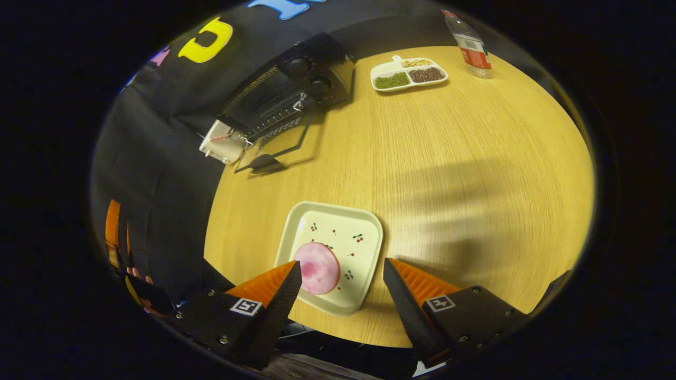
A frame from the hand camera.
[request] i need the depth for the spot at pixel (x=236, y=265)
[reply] around 319 mm
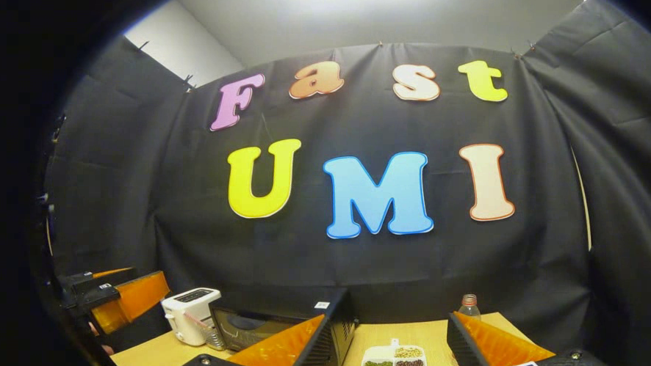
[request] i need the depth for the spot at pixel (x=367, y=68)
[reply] around 916 mm
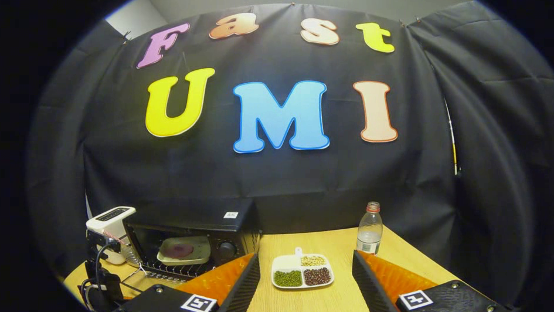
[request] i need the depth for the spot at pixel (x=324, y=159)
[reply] around 643 mm
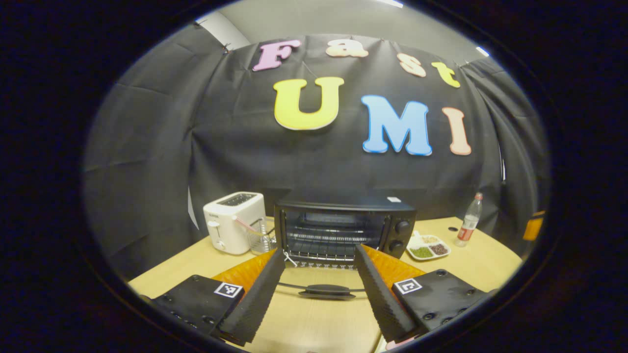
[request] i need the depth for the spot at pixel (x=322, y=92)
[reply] around 658 mm
